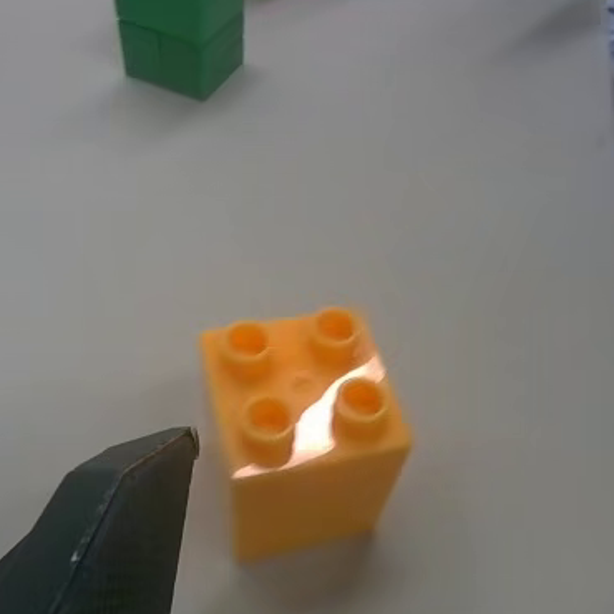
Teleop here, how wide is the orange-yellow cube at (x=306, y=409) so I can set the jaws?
roughly 2.8 centimeters

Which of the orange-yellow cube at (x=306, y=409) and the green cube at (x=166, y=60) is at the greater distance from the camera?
It's the green cube.

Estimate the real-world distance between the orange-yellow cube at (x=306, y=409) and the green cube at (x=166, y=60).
I'd say 14.3 centimeters.

